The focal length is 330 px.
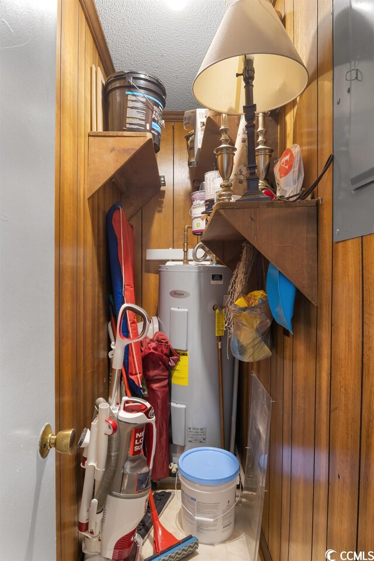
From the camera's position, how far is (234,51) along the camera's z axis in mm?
808

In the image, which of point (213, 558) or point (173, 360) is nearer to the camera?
point (213, 558)

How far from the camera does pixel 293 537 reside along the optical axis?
1.03 m

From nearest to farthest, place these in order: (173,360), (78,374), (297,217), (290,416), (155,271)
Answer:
(297,217) → (290,416) → (78,374) → (173,360) → (155,271)

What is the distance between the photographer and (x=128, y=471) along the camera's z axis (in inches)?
50.0

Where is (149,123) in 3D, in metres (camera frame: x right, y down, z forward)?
(-0.18, -0.77, 1.61)

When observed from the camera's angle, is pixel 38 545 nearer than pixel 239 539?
Yes

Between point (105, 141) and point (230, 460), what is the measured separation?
1615 mm

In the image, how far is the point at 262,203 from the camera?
88cm

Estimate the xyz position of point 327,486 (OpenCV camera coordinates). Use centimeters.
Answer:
(33, 49, 77)

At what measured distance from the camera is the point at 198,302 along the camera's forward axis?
1924mm

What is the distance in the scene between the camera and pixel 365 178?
0.60 meters

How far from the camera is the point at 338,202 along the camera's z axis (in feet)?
2.41

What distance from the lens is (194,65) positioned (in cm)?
177

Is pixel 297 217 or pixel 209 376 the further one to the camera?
pixel 209 376

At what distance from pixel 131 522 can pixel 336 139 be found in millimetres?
1463

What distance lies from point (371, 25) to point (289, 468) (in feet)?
3.81

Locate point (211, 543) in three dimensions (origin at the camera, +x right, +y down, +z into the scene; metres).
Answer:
(0.11, 1.18, 1.47)

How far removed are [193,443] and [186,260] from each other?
110 centimetres

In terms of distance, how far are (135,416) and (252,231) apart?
0.85 m

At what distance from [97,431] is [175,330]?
81cm

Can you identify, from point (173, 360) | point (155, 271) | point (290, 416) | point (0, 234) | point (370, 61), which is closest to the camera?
point (0, 234)

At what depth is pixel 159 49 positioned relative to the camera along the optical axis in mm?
1666
